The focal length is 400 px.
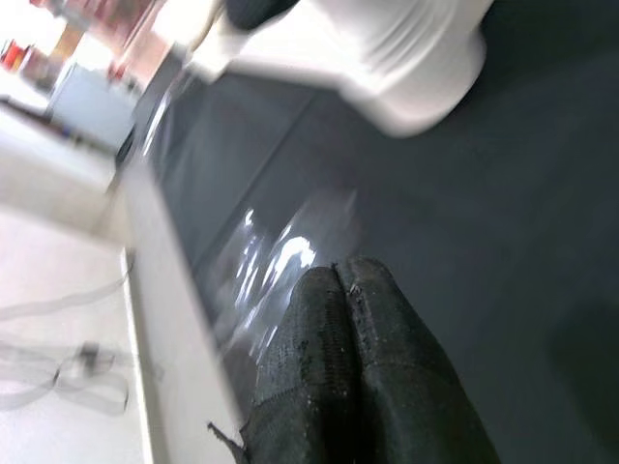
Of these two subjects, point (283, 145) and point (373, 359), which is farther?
point (283, 145)

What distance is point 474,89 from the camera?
6.85 inches

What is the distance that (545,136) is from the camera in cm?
14.4

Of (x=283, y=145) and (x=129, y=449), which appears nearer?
(x=283, y=145)

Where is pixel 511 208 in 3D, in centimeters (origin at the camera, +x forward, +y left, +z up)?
(14.3, -7.3, 0.9)

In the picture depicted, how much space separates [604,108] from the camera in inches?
5.23

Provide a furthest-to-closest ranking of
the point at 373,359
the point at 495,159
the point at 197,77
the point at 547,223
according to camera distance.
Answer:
the point at 197,77
the point at 495,159
the point at 547,223
the point at 373,359

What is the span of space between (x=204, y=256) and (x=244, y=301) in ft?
0.24

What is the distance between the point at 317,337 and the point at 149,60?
1.16 meters

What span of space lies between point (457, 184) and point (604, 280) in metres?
0.06

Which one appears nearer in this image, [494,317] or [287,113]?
[494,317]

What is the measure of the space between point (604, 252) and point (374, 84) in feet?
0.32

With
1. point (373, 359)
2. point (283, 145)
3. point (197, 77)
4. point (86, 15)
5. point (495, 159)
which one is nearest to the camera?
point (373, 359)

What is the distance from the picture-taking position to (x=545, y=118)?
14.6 centimetres

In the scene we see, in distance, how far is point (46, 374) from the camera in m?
1.14

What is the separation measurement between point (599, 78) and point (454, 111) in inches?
2.14

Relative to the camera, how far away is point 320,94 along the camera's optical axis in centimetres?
26.5

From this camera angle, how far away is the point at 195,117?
41.9 centimetres

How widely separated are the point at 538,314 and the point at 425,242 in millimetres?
52

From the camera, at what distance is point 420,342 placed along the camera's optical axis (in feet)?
0.21

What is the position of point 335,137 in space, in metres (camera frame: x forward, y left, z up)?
(0.234, -0.014, 0.057)

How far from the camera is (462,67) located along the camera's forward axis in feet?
0.50

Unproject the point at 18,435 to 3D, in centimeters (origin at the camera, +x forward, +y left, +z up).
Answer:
(96.5, 72.0, -50.0)
